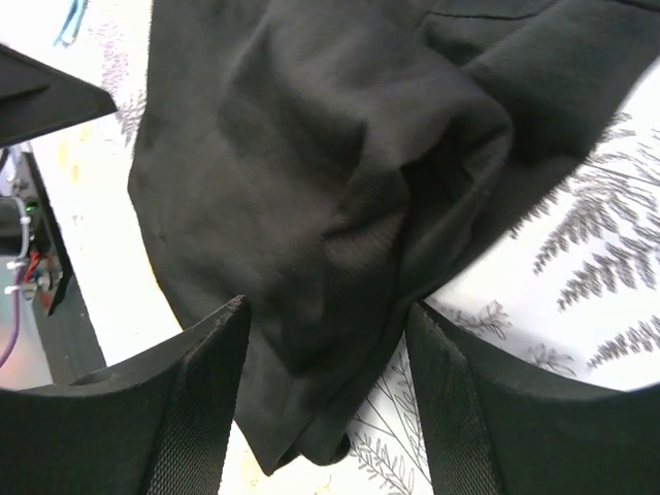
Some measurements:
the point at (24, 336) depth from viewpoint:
472 mm
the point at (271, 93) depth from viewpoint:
144 mm
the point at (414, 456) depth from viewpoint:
151 mm
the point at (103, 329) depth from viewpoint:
328 mm
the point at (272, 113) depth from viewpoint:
147 mm
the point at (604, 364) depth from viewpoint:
114 mm
